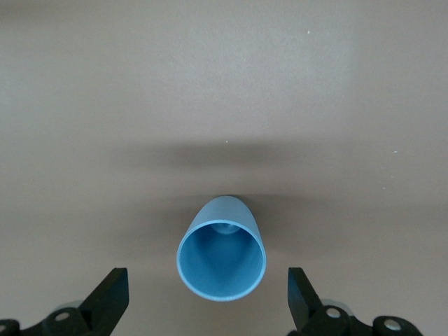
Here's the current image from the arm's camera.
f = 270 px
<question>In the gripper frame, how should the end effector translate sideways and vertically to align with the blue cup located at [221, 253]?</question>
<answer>It's 0.005 meters right and 0.046 meters down in the gripper's frame.</answer>
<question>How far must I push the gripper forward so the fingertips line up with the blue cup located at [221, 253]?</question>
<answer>Estimated 0.146 meters.</answer>
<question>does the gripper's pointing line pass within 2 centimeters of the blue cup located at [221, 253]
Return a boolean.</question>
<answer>False</answer>
